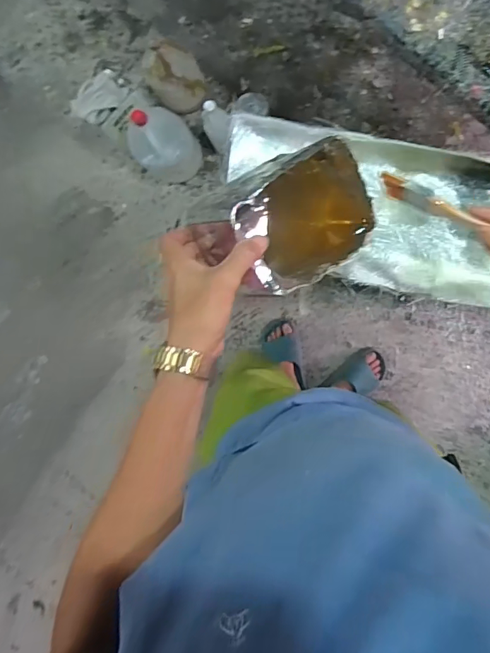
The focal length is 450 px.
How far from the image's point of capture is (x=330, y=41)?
1322mm

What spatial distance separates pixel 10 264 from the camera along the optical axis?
154.5 centimetres

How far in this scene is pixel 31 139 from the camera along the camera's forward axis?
148.4 cm

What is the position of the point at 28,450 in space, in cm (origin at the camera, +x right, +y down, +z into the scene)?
(-61.2, 33.9, 156.6)

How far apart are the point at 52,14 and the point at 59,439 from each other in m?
1.36

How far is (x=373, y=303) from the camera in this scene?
135.9 centimetres

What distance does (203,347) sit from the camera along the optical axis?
15.39 inches

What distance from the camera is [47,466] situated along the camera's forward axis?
5.153 ft

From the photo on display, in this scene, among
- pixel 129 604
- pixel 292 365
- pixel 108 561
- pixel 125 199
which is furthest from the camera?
pixel 125 199

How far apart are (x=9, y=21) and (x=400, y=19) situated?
55.97 inches

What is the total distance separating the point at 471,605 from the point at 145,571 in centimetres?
21.4

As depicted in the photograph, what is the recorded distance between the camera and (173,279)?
0.41 meters

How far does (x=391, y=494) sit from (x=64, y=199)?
1436mm

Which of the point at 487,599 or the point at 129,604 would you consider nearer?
the point at 487,599

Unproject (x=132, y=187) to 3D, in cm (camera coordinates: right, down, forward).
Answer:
(-33.7, -46.3, 147.4)

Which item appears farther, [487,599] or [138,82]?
[138,82]

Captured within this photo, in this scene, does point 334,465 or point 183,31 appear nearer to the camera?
point 334,465

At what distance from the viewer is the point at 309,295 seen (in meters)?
1.41

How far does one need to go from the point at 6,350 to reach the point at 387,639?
4.963ft

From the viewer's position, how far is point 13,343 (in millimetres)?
1548

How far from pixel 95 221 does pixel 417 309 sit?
1045 millimetres

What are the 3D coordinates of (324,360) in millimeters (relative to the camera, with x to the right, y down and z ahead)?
(263, 88, 1415)

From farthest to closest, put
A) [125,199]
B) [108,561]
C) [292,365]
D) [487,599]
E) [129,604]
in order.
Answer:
[125,199], [292,365], [108,561], [129,604], [487,599]
